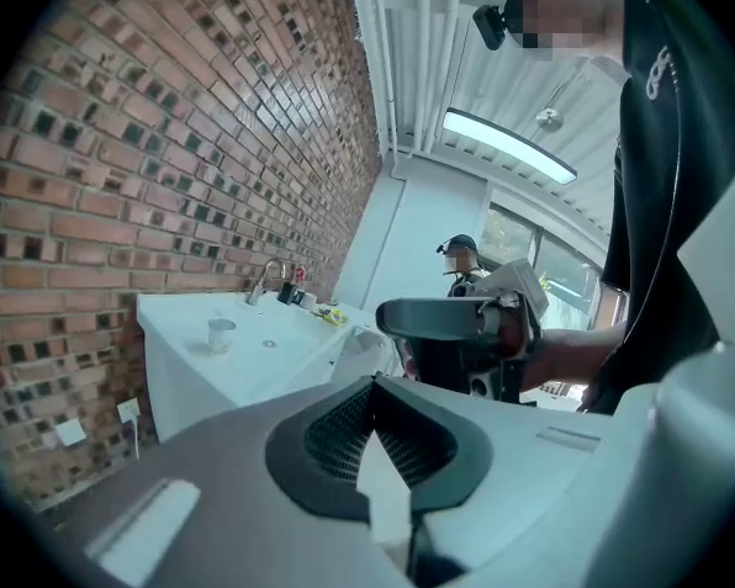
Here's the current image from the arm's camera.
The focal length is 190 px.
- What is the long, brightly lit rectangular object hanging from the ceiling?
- A light fixture
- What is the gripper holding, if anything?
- Nothing
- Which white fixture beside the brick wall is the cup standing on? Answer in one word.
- Sink
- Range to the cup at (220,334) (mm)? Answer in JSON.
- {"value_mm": 407}
